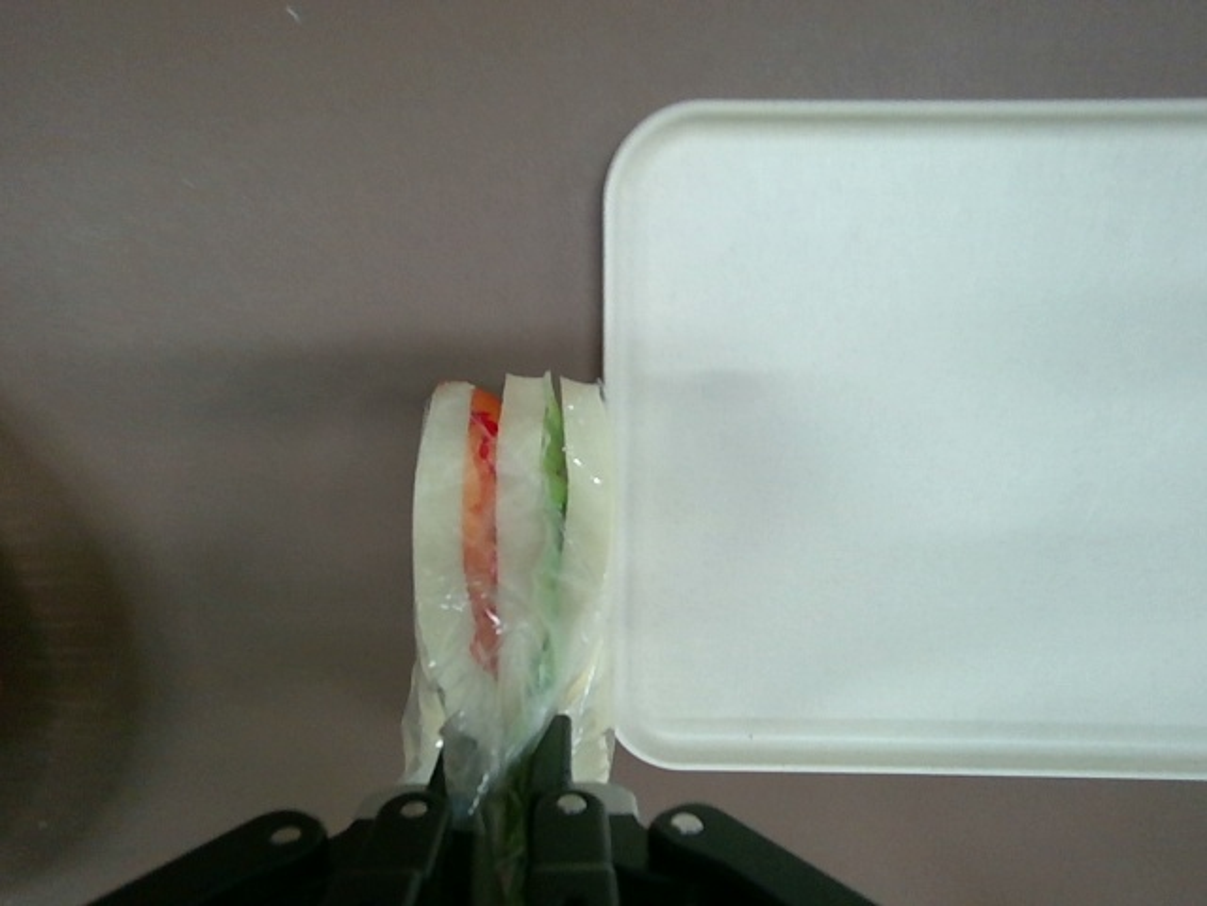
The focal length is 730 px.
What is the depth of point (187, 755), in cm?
33.7
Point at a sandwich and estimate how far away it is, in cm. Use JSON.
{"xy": [512, 548], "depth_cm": 15.5}
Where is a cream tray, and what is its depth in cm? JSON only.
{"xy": [906, 435], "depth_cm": 29.1}
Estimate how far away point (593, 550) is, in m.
0.157
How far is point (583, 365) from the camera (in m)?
0.289
